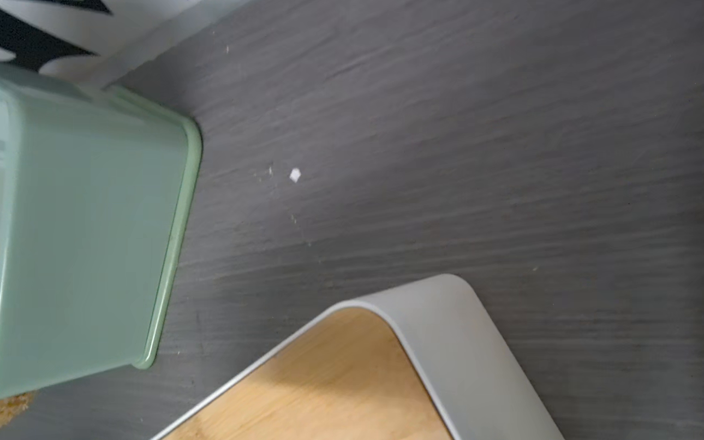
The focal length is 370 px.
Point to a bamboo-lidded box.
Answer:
(452, 354)

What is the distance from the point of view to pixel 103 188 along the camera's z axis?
236 mm

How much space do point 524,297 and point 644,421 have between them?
62 mm

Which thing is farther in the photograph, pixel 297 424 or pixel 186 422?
pixel 186 422

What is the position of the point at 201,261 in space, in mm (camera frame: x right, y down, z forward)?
(-111, 30, 276)

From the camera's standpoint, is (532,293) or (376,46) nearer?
(532,293)

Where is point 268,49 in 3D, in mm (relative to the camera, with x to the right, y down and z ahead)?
(-52, -99, 246)

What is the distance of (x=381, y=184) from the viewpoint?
0.200 m

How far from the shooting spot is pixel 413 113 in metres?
0.193

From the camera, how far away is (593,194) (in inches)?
5.85

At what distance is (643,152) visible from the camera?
141mm

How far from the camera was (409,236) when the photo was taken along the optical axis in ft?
0.624

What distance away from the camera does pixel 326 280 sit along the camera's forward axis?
0.217 m

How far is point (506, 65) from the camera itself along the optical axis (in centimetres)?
17.0

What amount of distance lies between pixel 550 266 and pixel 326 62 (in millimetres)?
160

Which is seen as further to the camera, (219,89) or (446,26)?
(219,89)

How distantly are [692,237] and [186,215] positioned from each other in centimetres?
29.3

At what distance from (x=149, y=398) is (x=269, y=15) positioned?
29.4 cm
